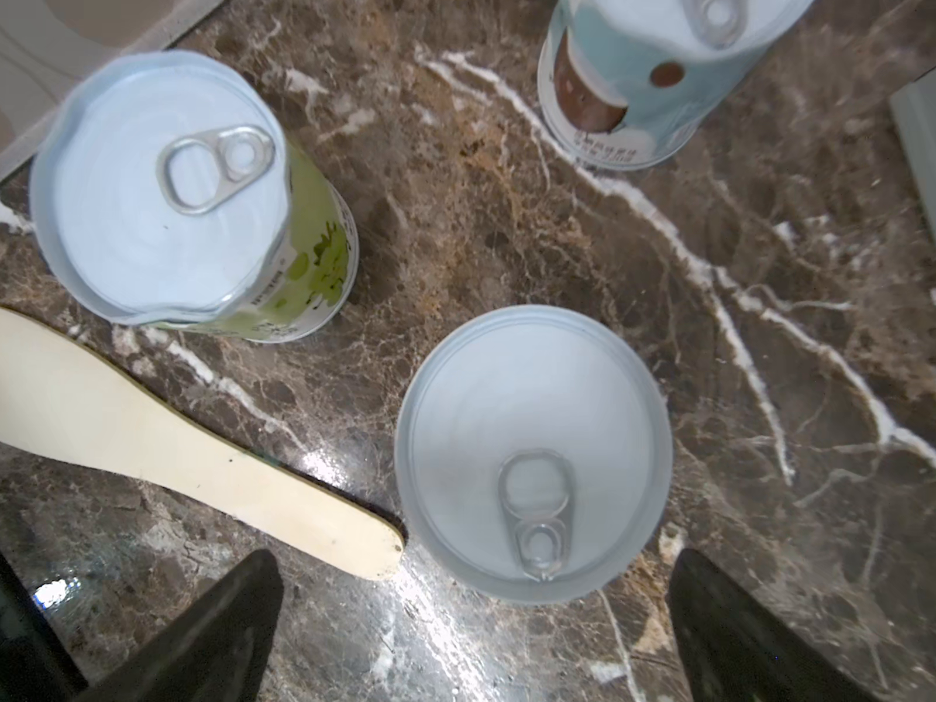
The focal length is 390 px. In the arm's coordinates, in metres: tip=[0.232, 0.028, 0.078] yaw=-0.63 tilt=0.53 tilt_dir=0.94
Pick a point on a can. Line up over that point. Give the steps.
Can: at (198, 227)
Spot straight below the gripper: (468, 550)
Gap right in the picture ≈ -0.076 m
Gap up in the picture ≈ 0.084 m
Picture right, in the arm's axes = (cos(yaw), sin(yaw)) = (cos(-0.63), sin(-0.63)) = (0.808, -0.589)
Picture up, in the arm's axes = (-sin(yaw), cos(yaw)) = (0.589, 0.808)
Move = gap right * picture right + gap up * picture up = -0.076 * (0.808, -0.589) + 0.084 * (0.589, 0.808) = (-0.012, 0.113) m
Target = tip + move = (0.232, 0.028) + (-0.012, 0.113) = (0.220, 0.141) m
Distance to move = sqrt((-0.012)^2 + 0.113^2) = 0.114 m
Lined up before moving (within 0.02 m)? 0.114 >= 0.02, so no
